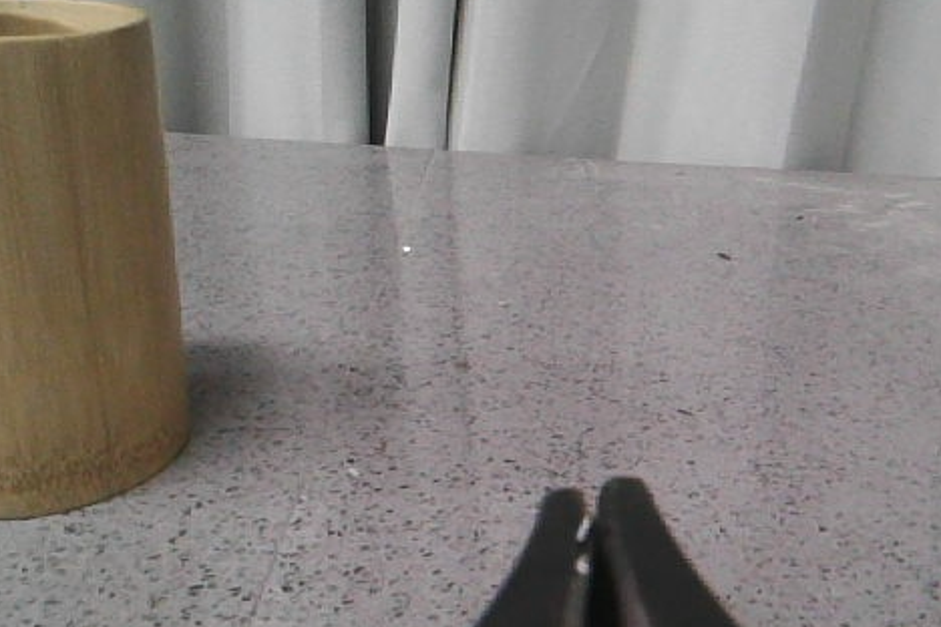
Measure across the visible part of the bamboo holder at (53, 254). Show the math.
Physical span ≈ 14.8 cm
Edge pixels: (70, 1), (70, 509)
Span in the image = 509 - 1 = 508 px
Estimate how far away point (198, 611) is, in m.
0.242
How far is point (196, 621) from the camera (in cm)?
23.8
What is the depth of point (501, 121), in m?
0.671
